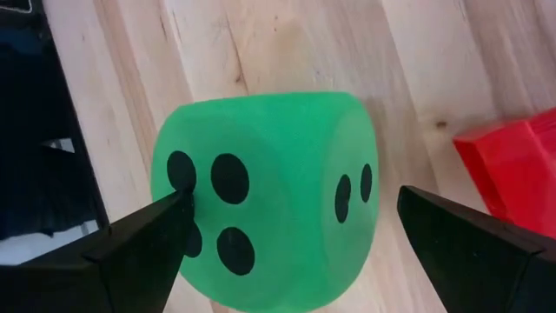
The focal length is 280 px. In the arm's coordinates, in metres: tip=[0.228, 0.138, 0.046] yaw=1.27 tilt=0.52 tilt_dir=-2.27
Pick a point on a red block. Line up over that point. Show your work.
Red block: at (506, 151)
Where the gripper would land: (303, 203)
Offset right in the image ≈ 0.066 m
Offset up in the image ≈ 0.021 m
Image right, in the arm's axes = (cos(yaw), sin(yaw)) = (cos(1.27), sin(1.27)) = (0.296, 0.955)
Image up, in the arm's axes = (-sin(yaw), cos(yaw)) = (-0.955, 0.296)
Move = offset right × image right + offset up × image up = 0.066 × (0.296, 0.955) + 0.021 × (-0.955, 0.296) = (-0.001, 0.069) m
Target = tip + move = (0.228, 0.138) + (-0.001, 0.069) = (0.227, 0.207) m
Length of the move = √((-0.001)² + 0.069²) = 0.069 m
Already lined up (within 0.02 m)? 0.069 ≥ 0.02, so no
